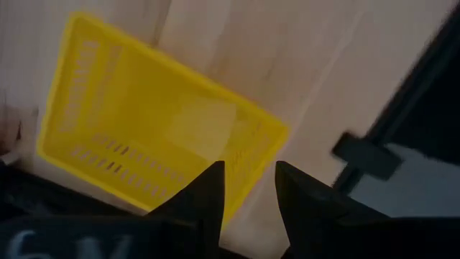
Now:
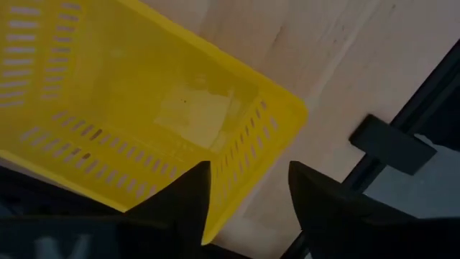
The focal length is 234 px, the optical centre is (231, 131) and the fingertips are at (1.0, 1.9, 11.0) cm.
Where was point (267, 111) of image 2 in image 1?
[259, 131]
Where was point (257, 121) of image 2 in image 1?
[250, 140]
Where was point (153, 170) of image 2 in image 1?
[171, 177]
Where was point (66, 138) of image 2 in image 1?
[101, 154]
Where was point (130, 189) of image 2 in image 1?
[154, 193]
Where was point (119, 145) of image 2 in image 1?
[141, 159]
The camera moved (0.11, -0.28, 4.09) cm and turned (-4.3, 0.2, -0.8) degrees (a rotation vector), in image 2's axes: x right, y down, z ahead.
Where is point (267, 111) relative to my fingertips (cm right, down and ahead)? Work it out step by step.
Match in image 1: (259, 131)
Lens distortion: small
Without the rotation = (259, 131) rotated by (4.3, -0.2, 0.8) degrees = (258, 114)
Shift in x = 258 − 267 = -9 px, too small to triangulate
Depth ≈ 16.3 cm
Right of the camera = (x − centre x) × depth ÷ focal length = (267 − 231) × 16.3 ÷ 234 = 2.5 cm
Down from the camera = (y − centre y) × depth ÷ focal length = (111 − 131) × 16.3 ÷ 234 = -1.4 cm
From the fingertips = (right, down, depth) − fingertips = (2.5, -1.4, 16.3) − (1.0, 1.9, 11.0) = (1.5, -3.3, 5.3) cm
Would closing now pinch that exact spot? no
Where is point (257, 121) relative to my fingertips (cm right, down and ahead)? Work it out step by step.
Match in image 1: (250, 140)
Lens distortion: small
Without the rotation = (250, 140) rotated by (4.3, -0.2, 0.8) degrees = (249, 123)
Shift in x = 249 − 257 = -8 px, too small to triangulate
Depth ≈ 16.8 cm
Right of the camera = (x − centre x) × depth ÷ focal length = (257 − 231) × 16.8 ÷ 234 = 1.9 cm
Down from the camera = (y − centre y) × depth ÷ focal length = (121 − 131) × 16.8 ÷ 234 = -0.7 cm
From the fingertips = (right, down, depth) − fingertips = (1.9, -0.7, 16.8) − (1.0, 1.9, 11.0) = (0.9, -2.6, 5.8) cm
Would closing now pinch that exact spot? no
